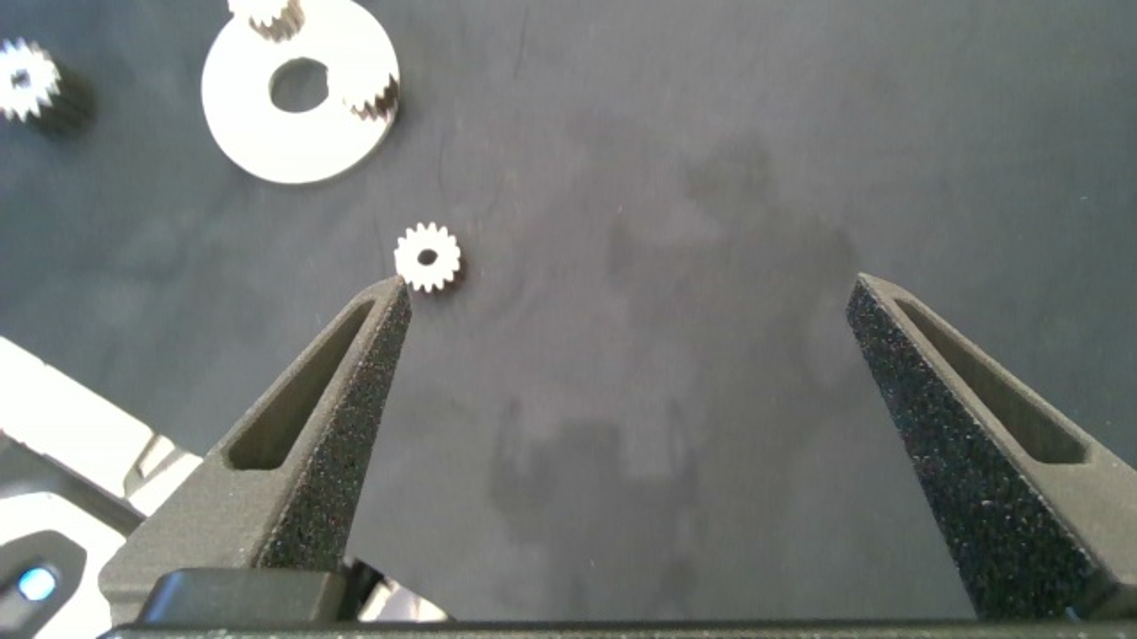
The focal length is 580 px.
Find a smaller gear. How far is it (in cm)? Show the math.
Location: (429, 254)
Endpoints: (405, 234), (451, 281)
Apparent span = sqrt((451 - 405)^2 + (281 - 234)^2) = 66 px
Physical span: about 4.4 cm
Distance from the camera = focal length * physical span / apparent span = 580 * 4.4 / 66 = 38.7 cm
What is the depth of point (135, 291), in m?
0.397
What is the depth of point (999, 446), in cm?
7.9
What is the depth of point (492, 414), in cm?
38.1
